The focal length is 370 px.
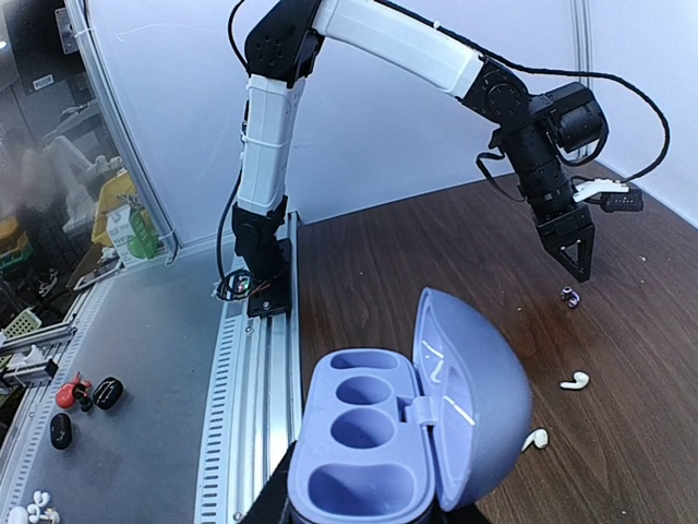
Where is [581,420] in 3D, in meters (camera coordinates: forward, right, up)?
(0.300, 0.229, -0.162)

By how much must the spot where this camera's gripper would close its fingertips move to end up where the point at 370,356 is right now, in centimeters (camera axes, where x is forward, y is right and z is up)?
(0.9, 0.3, 2.7)

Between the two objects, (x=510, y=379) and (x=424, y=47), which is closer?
(x=510, y=379)

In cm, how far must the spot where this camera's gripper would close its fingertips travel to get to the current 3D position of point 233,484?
32.7

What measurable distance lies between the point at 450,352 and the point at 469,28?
765 mm

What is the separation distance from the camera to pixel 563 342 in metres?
0.38

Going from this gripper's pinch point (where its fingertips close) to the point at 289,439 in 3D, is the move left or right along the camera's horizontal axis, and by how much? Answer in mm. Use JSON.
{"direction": "left", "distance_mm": 72}

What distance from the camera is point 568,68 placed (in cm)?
68.2

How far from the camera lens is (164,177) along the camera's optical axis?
0.70 metres

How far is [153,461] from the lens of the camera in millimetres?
360

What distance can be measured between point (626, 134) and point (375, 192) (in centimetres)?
58.6

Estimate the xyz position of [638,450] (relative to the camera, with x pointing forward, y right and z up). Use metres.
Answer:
(0.252, 0.277, -0.185)

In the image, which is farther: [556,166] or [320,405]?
[556,166]

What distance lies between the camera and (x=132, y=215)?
73.5 cm

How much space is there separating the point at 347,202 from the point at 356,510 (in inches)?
29.91

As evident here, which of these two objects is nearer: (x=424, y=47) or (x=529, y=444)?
(x=529, y=444)

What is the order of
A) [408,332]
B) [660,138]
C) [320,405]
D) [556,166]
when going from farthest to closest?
1. [660,138]
2. [408,332]
3. [556,166]
4. [320,405]

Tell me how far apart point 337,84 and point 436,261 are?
38.8cm

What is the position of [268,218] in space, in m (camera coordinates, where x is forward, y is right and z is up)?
(0.513, -0.121, 0.057)

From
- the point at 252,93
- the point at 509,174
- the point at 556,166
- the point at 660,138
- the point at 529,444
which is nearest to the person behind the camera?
the point at 529,444

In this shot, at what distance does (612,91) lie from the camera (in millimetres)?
620

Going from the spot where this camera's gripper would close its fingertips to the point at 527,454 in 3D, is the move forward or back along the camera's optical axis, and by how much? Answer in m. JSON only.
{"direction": "forward", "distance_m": 0.200}

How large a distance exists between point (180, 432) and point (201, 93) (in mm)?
587

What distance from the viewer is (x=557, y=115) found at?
1.118 ft

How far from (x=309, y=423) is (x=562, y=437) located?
33.7cm

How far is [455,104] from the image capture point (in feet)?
2.33

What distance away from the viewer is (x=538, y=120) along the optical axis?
1.146 ft
